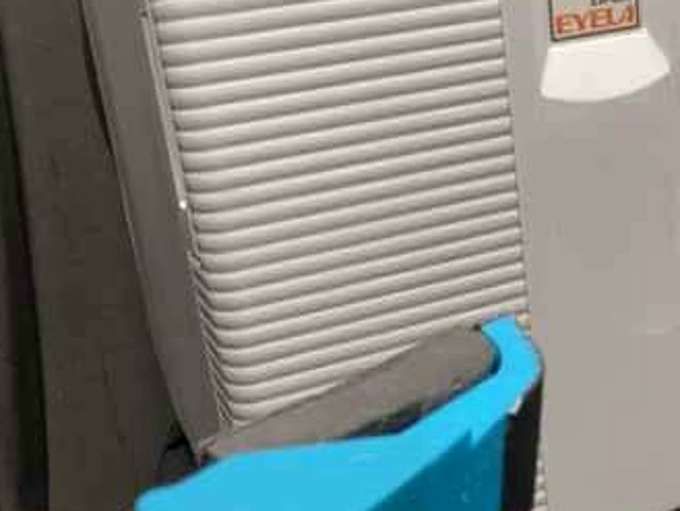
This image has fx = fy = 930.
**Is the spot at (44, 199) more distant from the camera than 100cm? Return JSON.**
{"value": false}

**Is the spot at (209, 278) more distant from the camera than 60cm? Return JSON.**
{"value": false}

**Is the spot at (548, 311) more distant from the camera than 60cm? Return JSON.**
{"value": false}

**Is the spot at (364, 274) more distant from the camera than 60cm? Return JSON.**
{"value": false}

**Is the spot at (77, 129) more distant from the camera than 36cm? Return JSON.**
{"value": true}

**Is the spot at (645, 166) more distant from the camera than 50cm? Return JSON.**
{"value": false}

